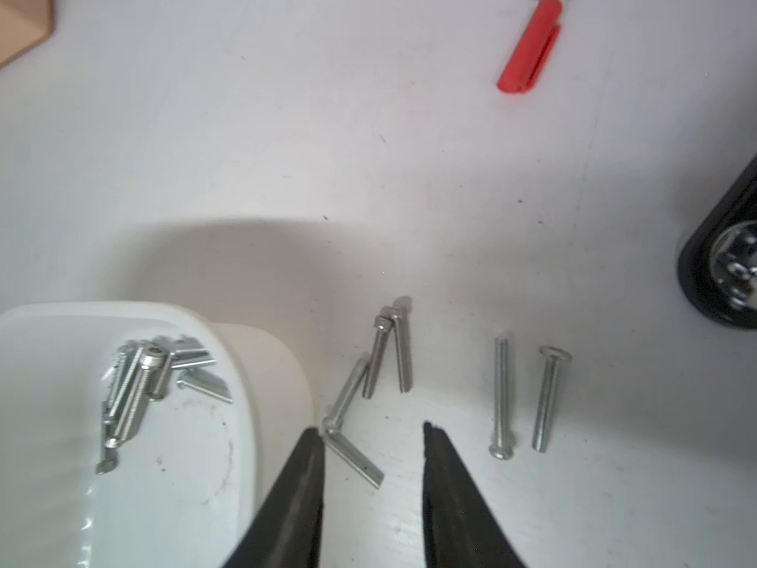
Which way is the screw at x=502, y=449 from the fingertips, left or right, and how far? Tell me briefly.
5.4 cm to the right, more or less.
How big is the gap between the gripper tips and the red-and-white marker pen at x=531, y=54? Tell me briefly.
15.8 cm from the fingertips.
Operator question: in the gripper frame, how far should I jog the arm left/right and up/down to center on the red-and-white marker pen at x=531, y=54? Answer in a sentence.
Shift 7.2 cm to the right and 8.4 cm up.
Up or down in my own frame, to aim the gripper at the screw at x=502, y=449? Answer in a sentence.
In the gripper's frame, the vertical direction toward the screw at x=502, y=449 is down.
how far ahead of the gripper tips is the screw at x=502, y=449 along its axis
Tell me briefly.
3.4 cm ahead.
